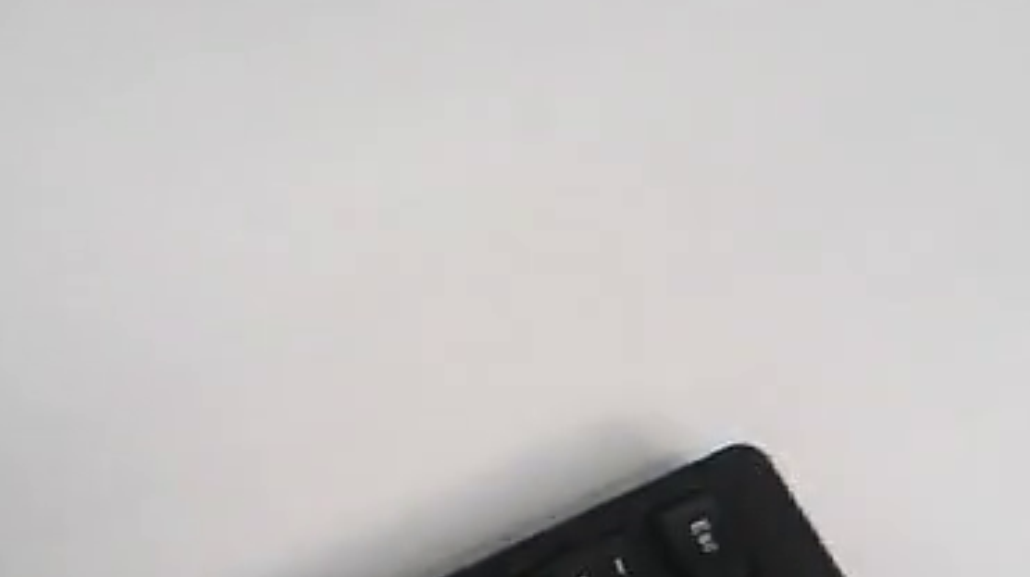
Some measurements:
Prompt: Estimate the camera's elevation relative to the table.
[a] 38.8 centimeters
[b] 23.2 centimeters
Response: b

